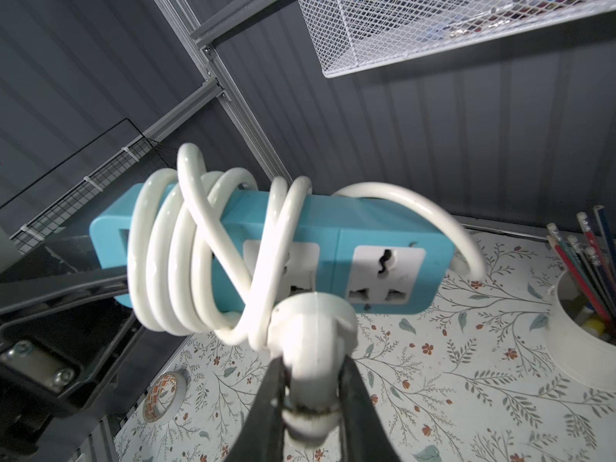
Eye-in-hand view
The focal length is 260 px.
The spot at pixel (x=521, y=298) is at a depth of 0.385m.
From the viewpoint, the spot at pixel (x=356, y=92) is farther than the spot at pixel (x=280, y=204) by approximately 0.371m.
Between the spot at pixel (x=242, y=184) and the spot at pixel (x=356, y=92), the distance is 0.429m.
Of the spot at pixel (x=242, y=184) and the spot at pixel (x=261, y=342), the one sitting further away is the spot at pixel (x=242, y=184).
